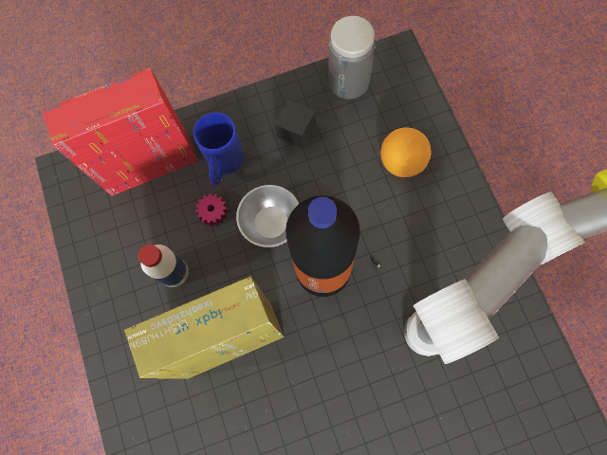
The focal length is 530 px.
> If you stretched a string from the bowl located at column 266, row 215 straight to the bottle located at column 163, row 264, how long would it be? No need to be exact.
I'd say 20 cm.
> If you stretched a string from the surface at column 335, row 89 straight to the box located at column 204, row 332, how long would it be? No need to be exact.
I'd say 50 cm.
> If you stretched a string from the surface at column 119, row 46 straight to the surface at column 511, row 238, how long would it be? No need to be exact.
I'd say 194 cm.
